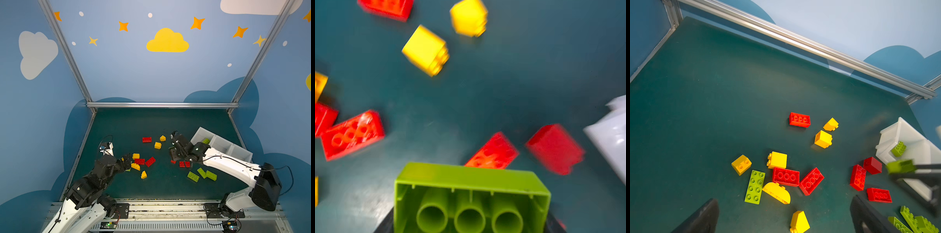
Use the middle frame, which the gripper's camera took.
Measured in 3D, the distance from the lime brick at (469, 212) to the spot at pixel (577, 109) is 20 centimetres.
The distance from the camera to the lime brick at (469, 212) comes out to 9 centimetres.
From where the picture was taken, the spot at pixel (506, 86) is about 24 centimetres away.
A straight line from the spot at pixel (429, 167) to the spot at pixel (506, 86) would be 17 centimetres long.
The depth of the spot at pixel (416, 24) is 25 centimetres.
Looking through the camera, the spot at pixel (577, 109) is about 24 centimetres away.
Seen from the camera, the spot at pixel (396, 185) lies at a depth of 8 centimetres.
